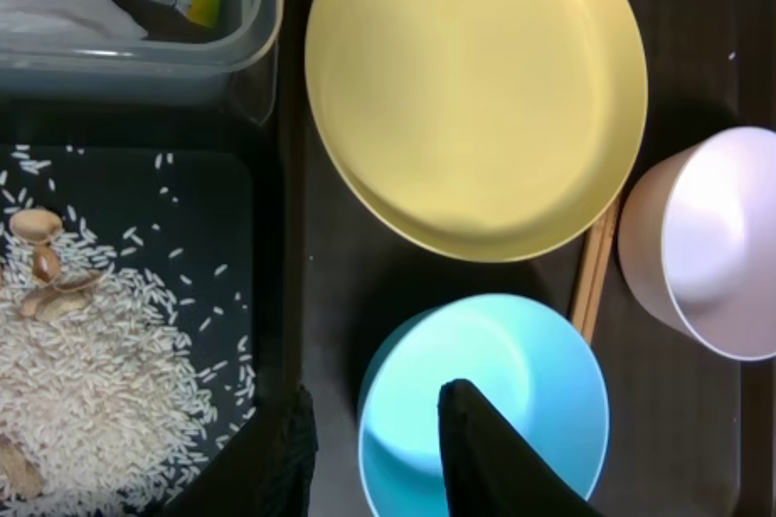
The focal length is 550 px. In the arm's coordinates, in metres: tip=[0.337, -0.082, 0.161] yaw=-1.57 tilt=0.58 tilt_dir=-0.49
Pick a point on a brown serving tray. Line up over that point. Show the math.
Brown serving tray: pixel (694, 405)
Where the gripper would land: (260, 304)
Offset right in the image ≈ 0.257 m
Offset up in the image ≈ -0.066 m
Image right, in the arm's axes = (cos(yaw), sin(yaw)) = (cos(-1.57), sin(-1.57)) = (0.001, -1.000)
Image up, in the arm's axes = (-sin(yaw), cos(yaw)) = (1.000, 0.001)
Move = offset right × image right + offset up × image up = 0.257 × (0.001, -1.000) + (-0.066) × (1.000, 0.001) = (-0.066, -0.257) m
Goal = tip + move = (0.337, -0.082) + (-0.066, -0.257) = (0.271, -0.339) m
Length of the move = √((-0.066)² + (-0.257)²) = 0.265 m
Lined up before moving (within 0.02 m)? 0.265 ≥ 0.02, so no
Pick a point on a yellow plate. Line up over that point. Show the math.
Yellow plate: pixel (477, 76)
Where the gripper would land: (260, 304)
Offset right in the image ≈ 0.109 m
Offset up in the image ≈ 0.117 m
Image right, in the arm's axes = (cos(yaw), sin(yaw)) = (cos(-1.57), sin(-1.57)) = (0.001, -1.000)
Image up, in the arm's axes = (-sin(yaw), cos(yaw)) = (1.000, 0.001)
Move = offset right × image right + offset up × image up = 0.109 × (0.001, -1.000) + 0.117 × (1.000, 0.001) = (0.117, -0.109) m
Goal = tip + move = (0.337, -0.082) + (0.117, -0.109) = (0.454, -0.191) m
Length of the move = √(0.117² + (-0.109)²) = 0.160 m
Lined up before moving (within 0.02 m)? 0.160 ≥ 0.02, so no
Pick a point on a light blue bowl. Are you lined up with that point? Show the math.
Light blue bowl: pixel (495, 339)
Where the gripper would land: (260, 304)
Offset right in the image ≈ 0.118 m
Offset up in the image ≈ -0.020 m
Image right, in the arm's axes = (cos(yaw), sin(yaw)) = (cos(-1.57), sin(-1.57)) = (0.001, -1.000)
Image up, in the arm's axes = (-sin(yaw), cos(yaw)) = (1.000, 0.001)
Move = offset right × image right + offset up × image up = 0.118 × (0.001, -1.000) + (-0.020) × (1.000, 0.001) = (-0.020, -0.118) m
Goal = tip + move = (0.337, -0.082) + (-0.020, -0.118) = (0.317, -0.200) m
Length of the move = √((-0.020)² + (-0.118)²) = 0.120 m
Lined up (within 0.02 m)? 0.120 ≥ 0.02, so no
